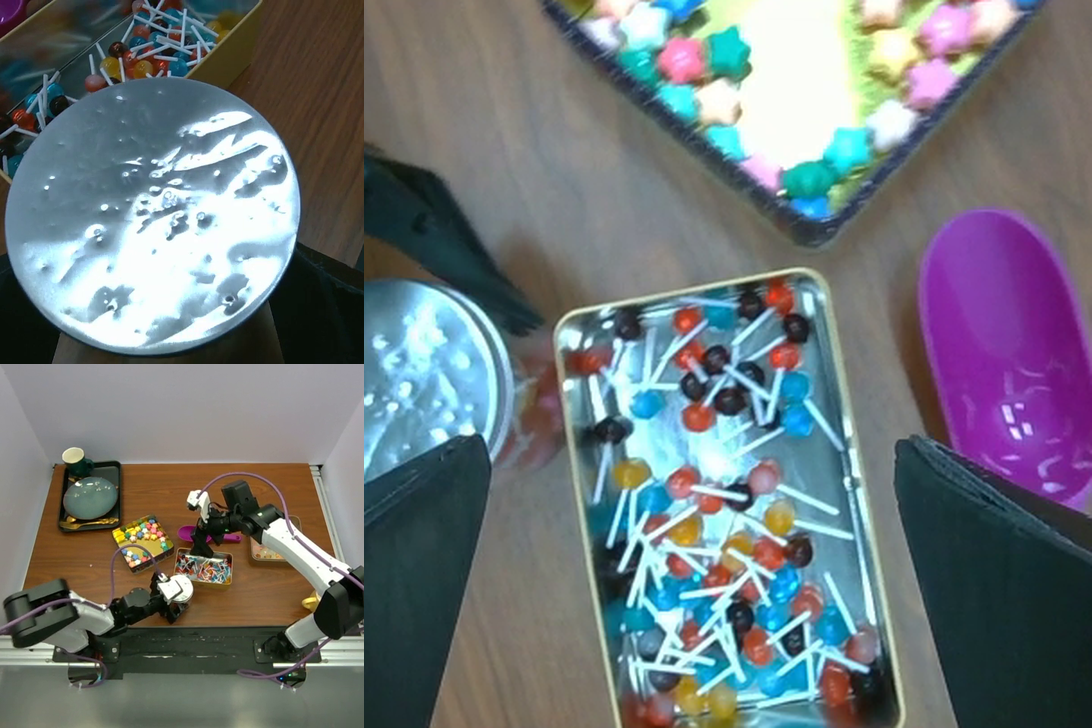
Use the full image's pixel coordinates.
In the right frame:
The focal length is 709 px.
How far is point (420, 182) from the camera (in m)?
0.276
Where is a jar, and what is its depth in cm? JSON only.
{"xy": [393, 386], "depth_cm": 24.5}
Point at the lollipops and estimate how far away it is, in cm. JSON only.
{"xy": [764, 477], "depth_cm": 32.1}
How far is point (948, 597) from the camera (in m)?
0.117
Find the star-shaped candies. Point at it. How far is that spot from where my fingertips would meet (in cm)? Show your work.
Where the fingertips would meet: pixel (687, 449), depth ≈ 14.9 cm
Star-shaped candies: pixel (680, 57), depth ≈ 32.9 cm
Forward = object depth - fingertip depth = 32.9 - 14.9 = 18.0 cm
Right of the fingertips ≈ -0.5 cm
Down from the fingertips ≈ -16.1 cm
Total distance = √(forward² + right² + down²) = √(18.0² + (-0.5)² + (-16.1)²) = 24.2 cm
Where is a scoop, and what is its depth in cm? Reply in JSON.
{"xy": [1012, 363], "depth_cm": 30.3}
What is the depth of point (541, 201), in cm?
35.0
